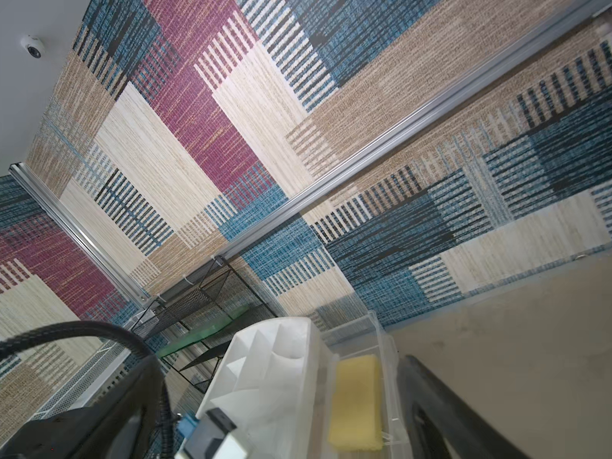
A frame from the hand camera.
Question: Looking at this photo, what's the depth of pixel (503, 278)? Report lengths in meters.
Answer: 0.609 m

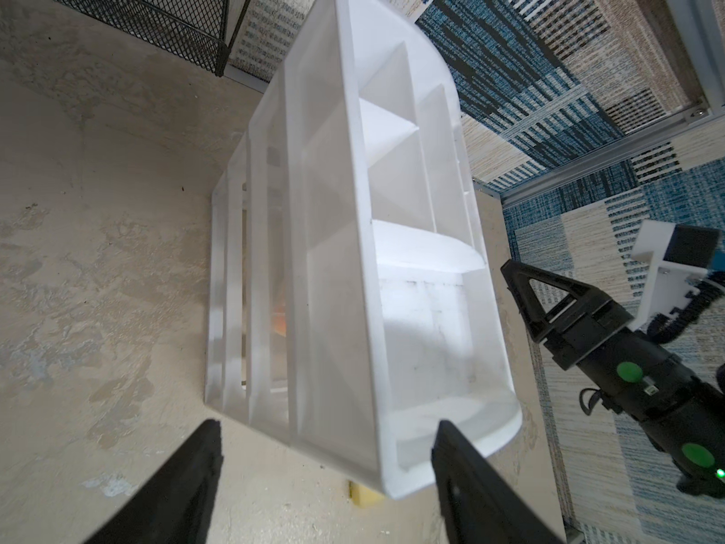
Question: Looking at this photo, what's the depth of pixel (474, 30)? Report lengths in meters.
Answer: 0.438 m

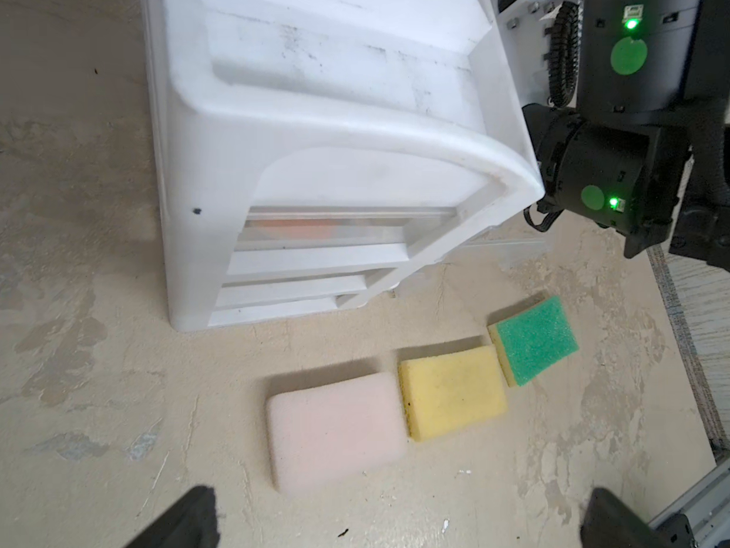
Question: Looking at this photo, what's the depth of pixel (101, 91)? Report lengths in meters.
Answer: 0.355 m

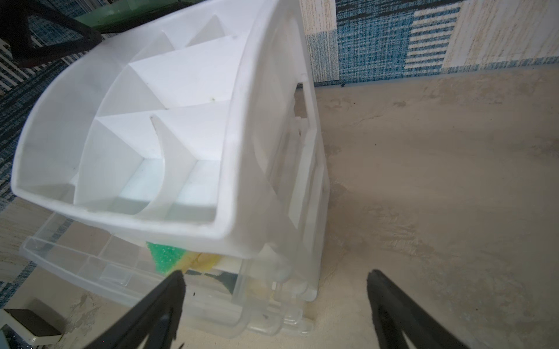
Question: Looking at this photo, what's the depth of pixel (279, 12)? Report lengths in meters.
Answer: 0.122 m

